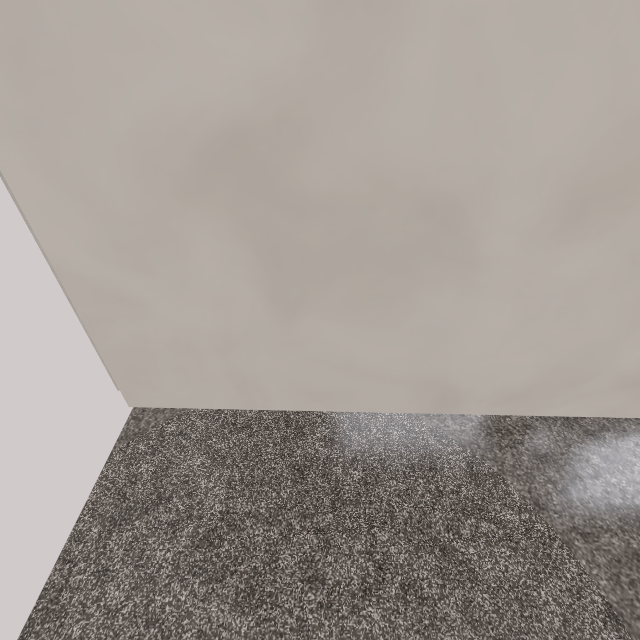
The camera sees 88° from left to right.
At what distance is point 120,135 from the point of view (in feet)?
1.446

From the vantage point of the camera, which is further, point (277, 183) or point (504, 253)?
point (504, 253)

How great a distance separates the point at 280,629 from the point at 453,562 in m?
0.648

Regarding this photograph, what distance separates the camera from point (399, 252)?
0.560 meters

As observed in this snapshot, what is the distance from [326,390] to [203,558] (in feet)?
2.934

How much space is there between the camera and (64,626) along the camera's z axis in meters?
1.024

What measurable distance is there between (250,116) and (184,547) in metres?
1.403

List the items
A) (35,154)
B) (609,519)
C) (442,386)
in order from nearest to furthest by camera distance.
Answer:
1. (35,154)
2. (442,386)
3. (609,519)

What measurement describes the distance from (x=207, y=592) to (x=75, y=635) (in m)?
0.390

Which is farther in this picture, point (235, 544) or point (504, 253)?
point (235, 544)

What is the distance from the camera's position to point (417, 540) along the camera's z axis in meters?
1.258

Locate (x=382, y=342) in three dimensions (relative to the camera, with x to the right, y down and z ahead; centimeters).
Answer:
(13.3, 4.8, 69.8)

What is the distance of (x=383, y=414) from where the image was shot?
168.2cm

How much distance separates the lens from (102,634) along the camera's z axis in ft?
3.331

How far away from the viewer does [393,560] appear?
1.204 m

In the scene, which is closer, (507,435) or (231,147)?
(231,147)

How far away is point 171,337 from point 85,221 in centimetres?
26.0

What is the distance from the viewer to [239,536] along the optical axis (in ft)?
4.052

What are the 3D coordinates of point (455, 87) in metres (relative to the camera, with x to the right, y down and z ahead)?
(0.170, -0.292, 0.411)

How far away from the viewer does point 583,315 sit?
656 millimetres

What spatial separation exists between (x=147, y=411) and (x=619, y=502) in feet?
7.149

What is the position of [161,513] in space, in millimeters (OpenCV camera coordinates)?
(-620, 757, 1280)

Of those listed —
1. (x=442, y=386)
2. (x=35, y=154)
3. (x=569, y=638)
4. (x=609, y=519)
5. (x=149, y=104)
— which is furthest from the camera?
(x=609, y=519)
